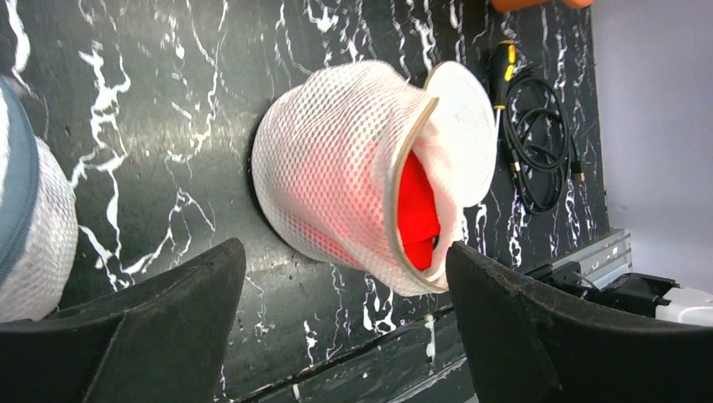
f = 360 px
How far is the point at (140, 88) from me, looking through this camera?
26.0 centimeters.
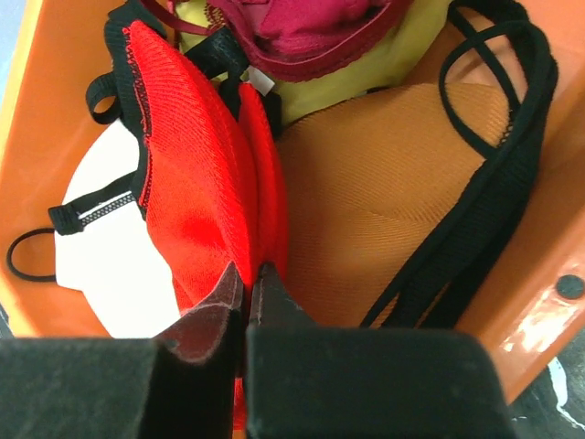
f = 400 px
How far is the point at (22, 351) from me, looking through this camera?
3.1 centimeters.
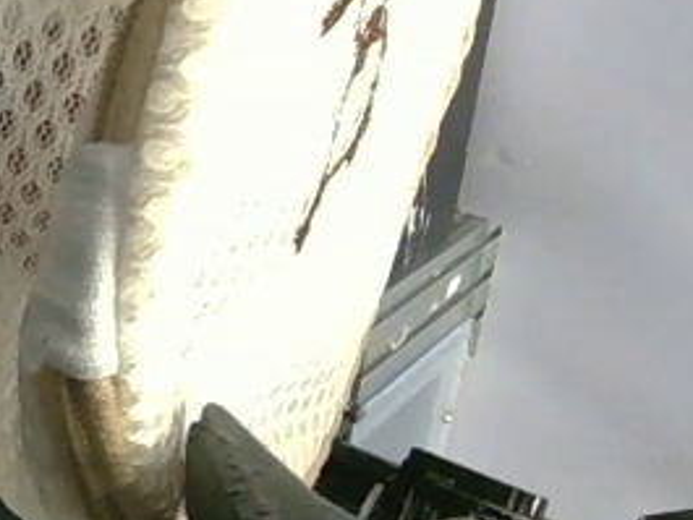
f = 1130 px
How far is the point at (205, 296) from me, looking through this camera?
13.3 centimeters.
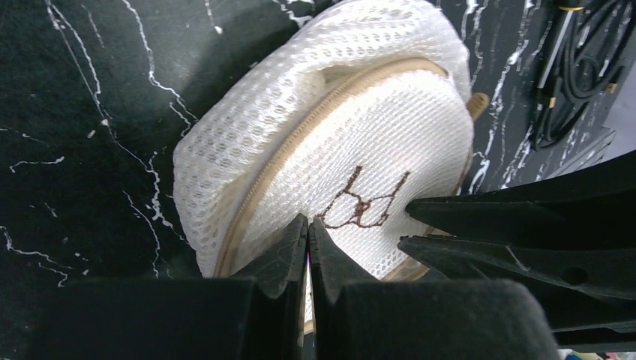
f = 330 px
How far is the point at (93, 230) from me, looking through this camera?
11.5 centimeters.
